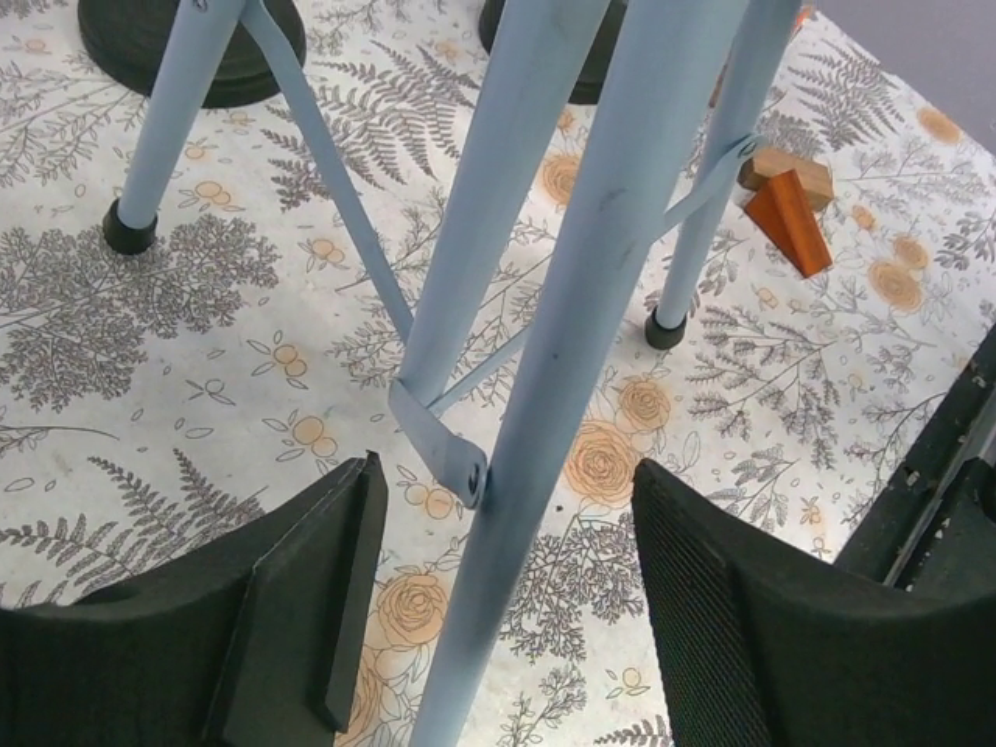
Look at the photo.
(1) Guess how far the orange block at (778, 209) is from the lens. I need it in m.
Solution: 0.406m
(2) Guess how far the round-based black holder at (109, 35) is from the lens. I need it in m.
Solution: 0.325m
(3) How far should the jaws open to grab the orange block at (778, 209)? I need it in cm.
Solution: 3.0cm
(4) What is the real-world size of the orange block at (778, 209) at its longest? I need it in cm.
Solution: 6.3cm
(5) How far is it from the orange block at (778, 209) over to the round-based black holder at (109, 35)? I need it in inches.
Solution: 14.8in
